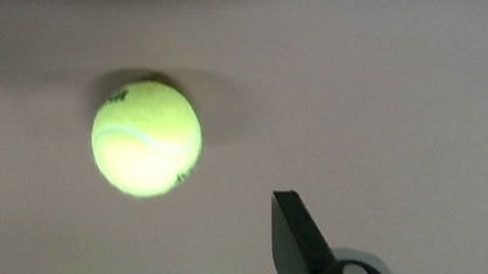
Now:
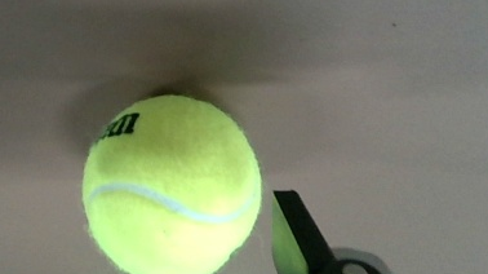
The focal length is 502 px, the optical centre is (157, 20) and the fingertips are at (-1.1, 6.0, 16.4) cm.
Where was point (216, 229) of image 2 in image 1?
[169, 158]
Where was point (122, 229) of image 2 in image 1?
[114, 153]
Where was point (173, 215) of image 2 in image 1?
[143, 144]
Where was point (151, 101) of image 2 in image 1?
[136, 83]
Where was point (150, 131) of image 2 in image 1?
[134, 99]
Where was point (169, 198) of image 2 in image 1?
[142, 135]
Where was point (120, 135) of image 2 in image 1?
[116, 100]
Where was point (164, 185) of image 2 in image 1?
[139, 128]
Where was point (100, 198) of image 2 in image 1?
[102, 135]
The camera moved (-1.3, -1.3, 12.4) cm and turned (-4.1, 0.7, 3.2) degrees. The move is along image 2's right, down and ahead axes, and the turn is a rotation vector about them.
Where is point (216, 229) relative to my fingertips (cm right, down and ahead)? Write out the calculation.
Same point in image 1: (169, 158)
Lens distortion: small
With the camera's turn undone = (169, 158) rotated by (4.1, -0.7, -3.2) degrees = (169, 119)
Parallax in y = 119 - 229 = -110 px
Pixels from centre = 119 - 20 = 99 px
Depth = (focal length * move down - pixels from centre * move ahead) / parallax = (502 * (-1.3) - 99 * 12.4) / (-110) = (-652.6 - 1227.6) / (-110) = -1880.2 / (-110) = 17.1 cm
Right of the camera = (x - centre x) * depth / focal length = (216 - 157) * 17.1 / 502 = 2.0 cm
Down from the camera = (y - centre y) * depth / focal length = (229 - 20) * 17.1 / 502 = 7.1 cm
Offset = (right, down, depth) - fingertips = (2.0, 7.1, 17.1) - (-1.1, 6.0, 16.4) = (3.1, 1.1, 0.7) cm
Is that point where the fingertips would close? maybe
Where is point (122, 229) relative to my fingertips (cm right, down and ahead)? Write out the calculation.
Same point in image 1: (114, 153)
Lens distortion: small
With the camera's turn undone = (114, 153) rotated by (4.1, -0.7, -3.2) degrees = (115, 118)
Parallax in y = 118 - 229 = -111 px
Pixels from centre = 118 - 20 = 98 px
Depth = (focal length * move down - pixels from centre * move ahead) / parallax = (502 * (-1.3) - 98 * 12.4) / (-111) = (-652.6 - 1215.2) / (-111) = -1867.8 / (-111) = 16.8 cm
Right of the camera = (x - centre x) * depth / focal length = (122 - 157) * 16.8 / 502 = -1.2 cm
Down from the camera = (y - centre y) * depth / focal length = (229 - 20) * 16.8 / 502 = 7.0 cm
Offset = (right, down, depth) - fingertips = (-1.2, 7.0, 16.8) - (-1.1, 6.0, 16.4) = (-0.1, 1.0, 0.4) cm
Is that point where the fingertips would close? maybe
